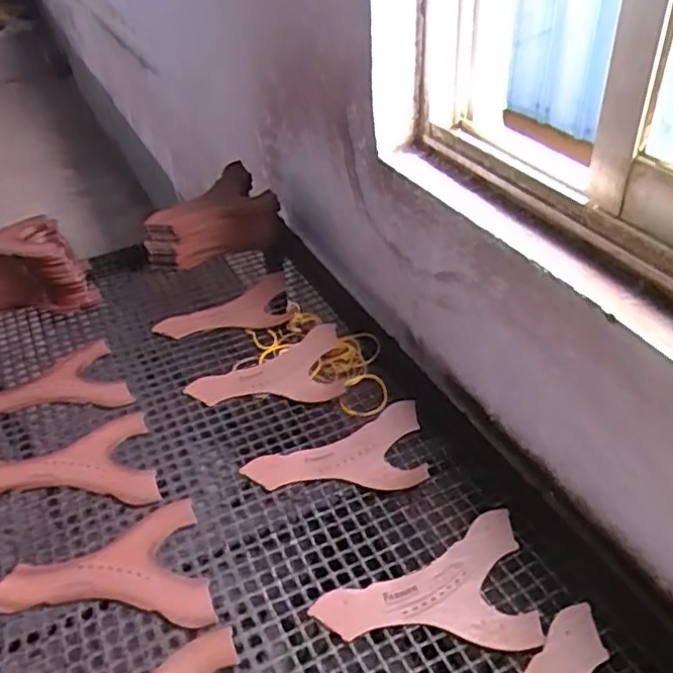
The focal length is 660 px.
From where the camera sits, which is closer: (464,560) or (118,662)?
(118,662)

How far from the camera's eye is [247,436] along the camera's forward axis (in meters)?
0.825

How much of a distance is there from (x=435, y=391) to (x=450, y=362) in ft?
0.143

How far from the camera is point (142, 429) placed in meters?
0.825

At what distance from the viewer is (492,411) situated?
0.808 m

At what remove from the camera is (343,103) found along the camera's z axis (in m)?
0.894

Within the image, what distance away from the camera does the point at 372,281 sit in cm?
99.1

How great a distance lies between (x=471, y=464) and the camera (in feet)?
2.509

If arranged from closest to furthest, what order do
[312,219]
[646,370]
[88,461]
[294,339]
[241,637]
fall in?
[646,370] < [241,637] < [88,461] < [294,339] < [312,219]

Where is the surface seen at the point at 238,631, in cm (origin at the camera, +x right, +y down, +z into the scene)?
(-9.3, 28.0, 62.7)

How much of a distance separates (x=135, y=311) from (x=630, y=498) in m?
0.726

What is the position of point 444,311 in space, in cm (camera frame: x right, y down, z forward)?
(13.8, -3.2, 84.9)

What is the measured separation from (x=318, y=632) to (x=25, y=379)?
55.0 centimetres

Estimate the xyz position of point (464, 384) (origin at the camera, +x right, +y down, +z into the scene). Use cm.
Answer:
(16.6, 6.2, 85.6)

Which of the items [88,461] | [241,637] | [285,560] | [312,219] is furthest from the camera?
[312,219]

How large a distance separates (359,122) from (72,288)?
1.587 ft

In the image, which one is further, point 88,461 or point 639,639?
point 88,461

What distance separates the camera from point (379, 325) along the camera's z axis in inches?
38.02

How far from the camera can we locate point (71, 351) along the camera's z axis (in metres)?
0.967

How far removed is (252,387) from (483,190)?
38.8 cm

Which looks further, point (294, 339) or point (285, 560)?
point (294, 339)

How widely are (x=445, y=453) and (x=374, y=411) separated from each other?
0.111 m

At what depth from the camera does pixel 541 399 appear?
71.8cm
